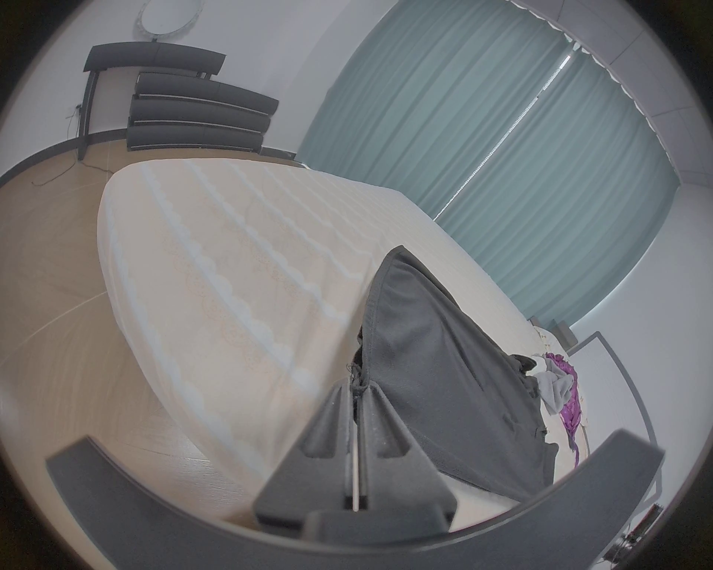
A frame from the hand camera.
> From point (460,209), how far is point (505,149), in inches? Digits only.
24.7
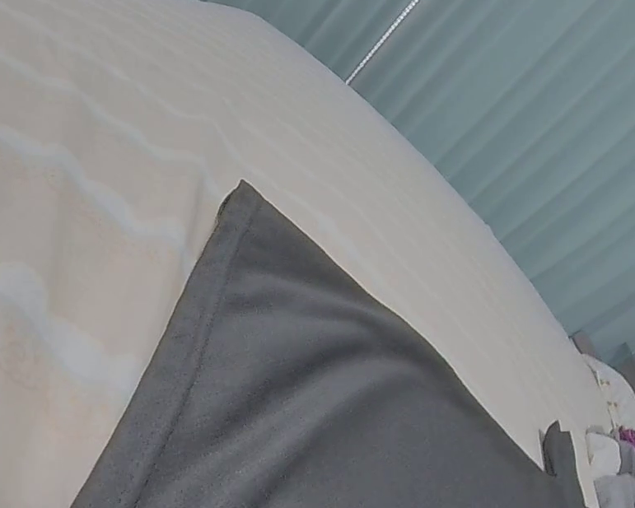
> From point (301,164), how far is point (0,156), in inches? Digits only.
10.8
